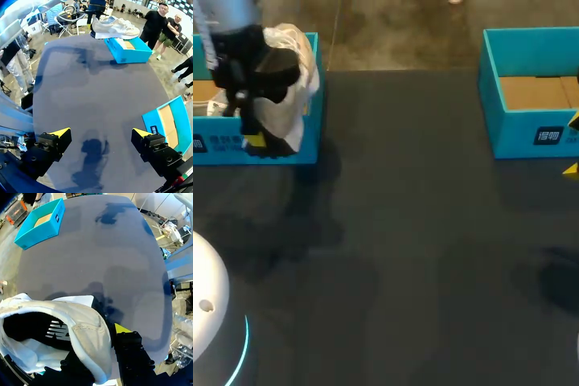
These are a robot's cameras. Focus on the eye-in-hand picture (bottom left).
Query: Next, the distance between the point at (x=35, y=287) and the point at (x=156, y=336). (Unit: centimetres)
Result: 74.8 cm.
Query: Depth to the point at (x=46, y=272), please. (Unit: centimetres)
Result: 38.7 cm.
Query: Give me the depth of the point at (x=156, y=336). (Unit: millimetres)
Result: 351 mm.
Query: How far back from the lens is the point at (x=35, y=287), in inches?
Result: 15.0 in.
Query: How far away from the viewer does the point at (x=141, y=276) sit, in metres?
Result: 0.383 m.
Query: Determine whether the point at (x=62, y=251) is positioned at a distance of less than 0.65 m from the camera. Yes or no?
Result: Yes.
